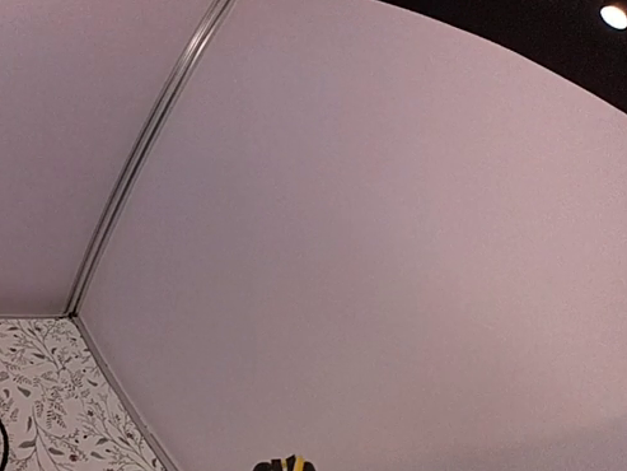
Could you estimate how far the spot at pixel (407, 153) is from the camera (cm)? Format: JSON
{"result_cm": 61}
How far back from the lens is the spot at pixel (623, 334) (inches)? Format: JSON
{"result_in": 17}
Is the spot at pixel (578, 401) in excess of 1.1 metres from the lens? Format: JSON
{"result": false}
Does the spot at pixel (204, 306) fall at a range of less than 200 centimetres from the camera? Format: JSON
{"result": true}
